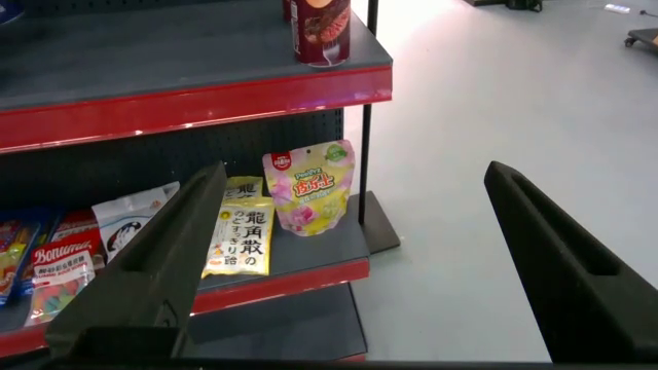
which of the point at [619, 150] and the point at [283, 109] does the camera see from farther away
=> The point at [619, 150]
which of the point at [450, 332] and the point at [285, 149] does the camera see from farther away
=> The point at [450, 332]
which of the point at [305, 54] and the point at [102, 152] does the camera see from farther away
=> The point at [102, 152]
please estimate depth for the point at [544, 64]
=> Roughly 227.5 centimetres
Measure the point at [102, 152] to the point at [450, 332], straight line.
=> Roughly 108.5 centimetres
